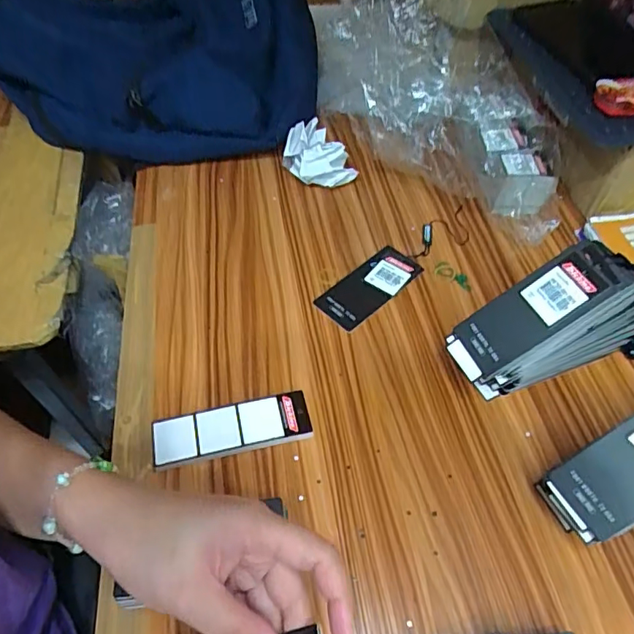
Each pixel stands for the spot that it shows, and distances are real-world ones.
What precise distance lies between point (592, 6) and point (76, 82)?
0.623m

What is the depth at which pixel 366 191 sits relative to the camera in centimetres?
59.1

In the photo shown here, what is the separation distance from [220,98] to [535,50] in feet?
1.307

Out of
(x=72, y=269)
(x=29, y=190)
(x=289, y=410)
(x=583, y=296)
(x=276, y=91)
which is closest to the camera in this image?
(x=583, y=296)

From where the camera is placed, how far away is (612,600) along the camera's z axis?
1.108 ft

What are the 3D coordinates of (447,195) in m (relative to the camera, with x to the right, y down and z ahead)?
(0.137, -0.127, 0.541)

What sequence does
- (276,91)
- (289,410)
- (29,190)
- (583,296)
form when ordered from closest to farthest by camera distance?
1. (583,296)
2. (289,410)
3. (29,190)
4. (276,91)

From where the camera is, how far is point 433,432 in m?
0.409

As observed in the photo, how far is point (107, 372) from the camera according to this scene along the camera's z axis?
0.630 meters

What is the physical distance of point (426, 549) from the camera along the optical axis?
1.167ft

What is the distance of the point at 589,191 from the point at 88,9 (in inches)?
26.08

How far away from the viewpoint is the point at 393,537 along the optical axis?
0.361m

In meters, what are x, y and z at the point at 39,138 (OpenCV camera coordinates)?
(-0.342, -0.220, 0.634)

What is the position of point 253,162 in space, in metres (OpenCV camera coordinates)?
(-0.075, -0.182, 0.608)

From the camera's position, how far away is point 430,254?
0.522m

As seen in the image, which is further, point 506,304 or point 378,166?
point 378,166

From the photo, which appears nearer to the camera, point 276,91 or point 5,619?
point 5,619

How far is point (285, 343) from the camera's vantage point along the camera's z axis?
1.518 feet

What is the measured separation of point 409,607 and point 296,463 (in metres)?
0.123

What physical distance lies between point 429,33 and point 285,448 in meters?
0.442

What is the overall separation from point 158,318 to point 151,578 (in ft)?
0.931

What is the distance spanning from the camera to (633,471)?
0.330m

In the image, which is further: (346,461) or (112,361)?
(112,361)
